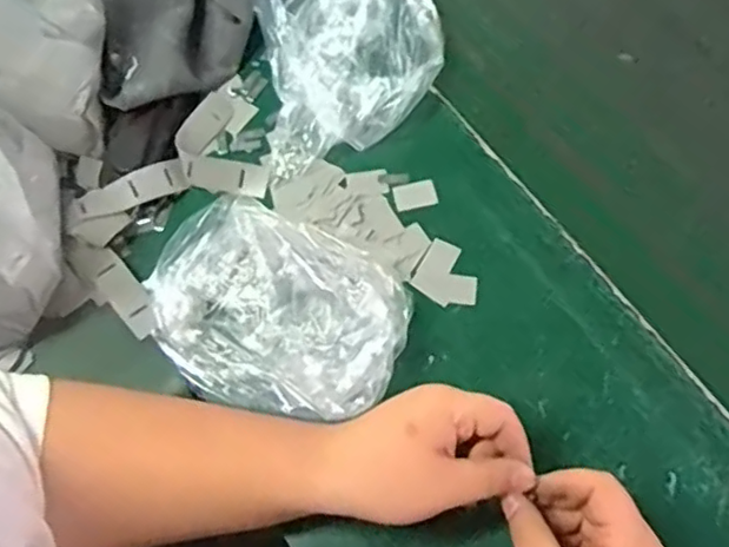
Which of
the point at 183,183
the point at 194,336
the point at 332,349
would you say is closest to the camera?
the point at 332,349

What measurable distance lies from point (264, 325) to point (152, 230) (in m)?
0.134

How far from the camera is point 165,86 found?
590 millimetres

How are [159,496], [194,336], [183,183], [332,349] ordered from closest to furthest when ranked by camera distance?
[159,496] → [332,349] → [194,336] → [183,183]

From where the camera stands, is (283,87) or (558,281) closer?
(558,281)

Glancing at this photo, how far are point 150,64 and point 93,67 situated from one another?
5.0 centimetres

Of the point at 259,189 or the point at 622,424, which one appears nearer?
the point at 622,424

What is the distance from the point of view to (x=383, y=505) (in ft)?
1.365

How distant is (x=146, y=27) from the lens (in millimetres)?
634

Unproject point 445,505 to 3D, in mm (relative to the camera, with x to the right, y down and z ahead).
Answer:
(47, 134, 413)

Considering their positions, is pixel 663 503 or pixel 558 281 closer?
pixel 663 503

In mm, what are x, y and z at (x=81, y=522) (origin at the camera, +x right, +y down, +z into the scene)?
(-160, 141, 406)

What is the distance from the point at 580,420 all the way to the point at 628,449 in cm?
3.5

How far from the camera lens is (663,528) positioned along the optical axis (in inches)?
17.84

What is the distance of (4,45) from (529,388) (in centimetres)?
46.3

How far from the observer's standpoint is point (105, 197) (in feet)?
1.805

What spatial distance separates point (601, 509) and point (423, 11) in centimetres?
40.9

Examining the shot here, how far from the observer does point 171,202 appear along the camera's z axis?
0.579 meters

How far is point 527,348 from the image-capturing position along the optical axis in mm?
508

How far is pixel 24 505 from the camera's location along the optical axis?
0.360 meters

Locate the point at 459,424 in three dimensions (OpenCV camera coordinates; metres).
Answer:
(0.055, 0.088, 0.414)

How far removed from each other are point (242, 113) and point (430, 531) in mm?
367

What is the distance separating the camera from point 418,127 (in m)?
0.592
